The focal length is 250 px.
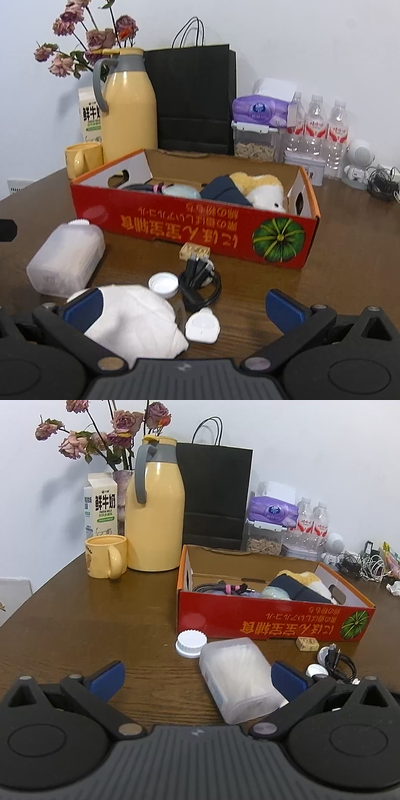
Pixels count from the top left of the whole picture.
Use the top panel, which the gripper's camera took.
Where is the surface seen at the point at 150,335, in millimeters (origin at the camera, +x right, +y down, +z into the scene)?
(-37, 102, 167)

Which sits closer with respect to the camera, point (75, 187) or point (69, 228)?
point (69, 228)

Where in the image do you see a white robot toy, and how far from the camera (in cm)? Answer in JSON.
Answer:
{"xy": [359, 160], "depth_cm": 57.5}

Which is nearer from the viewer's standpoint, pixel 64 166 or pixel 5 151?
pixel 64 166

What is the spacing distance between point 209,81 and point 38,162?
2.907 feet

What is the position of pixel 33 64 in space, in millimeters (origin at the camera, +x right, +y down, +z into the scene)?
(-713, -636, 805)

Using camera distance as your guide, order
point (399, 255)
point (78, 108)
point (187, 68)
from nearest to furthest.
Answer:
point (399, 255), point (187, 68), point (78, 108)

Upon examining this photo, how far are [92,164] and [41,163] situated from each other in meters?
0.642

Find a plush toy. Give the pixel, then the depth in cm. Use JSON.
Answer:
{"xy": [262, 187], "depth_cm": 36.6}

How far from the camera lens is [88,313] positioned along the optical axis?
101 mm

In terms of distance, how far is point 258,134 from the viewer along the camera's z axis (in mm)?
566

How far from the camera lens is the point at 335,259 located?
0.967 feet

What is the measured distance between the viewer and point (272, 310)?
0.392 ft

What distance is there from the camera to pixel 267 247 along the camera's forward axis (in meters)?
0.271

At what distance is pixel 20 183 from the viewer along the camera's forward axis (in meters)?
1.078

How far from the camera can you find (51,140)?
0.921 metres

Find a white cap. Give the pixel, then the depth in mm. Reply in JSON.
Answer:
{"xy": [163, 284], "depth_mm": 234}

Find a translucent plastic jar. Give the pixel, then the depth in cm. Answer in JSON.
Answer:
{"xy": [67, 257], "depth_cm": 22.1}

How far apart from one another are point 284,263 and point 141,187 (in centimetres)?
27.0

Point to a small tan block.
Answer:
[194,251]

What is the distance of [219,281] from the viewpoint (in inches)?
9.57

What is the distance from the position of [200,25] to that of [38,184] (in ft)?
2.092

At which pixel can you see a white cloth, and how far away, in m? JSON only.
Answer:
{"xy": [134, 319], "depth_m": 0.179}
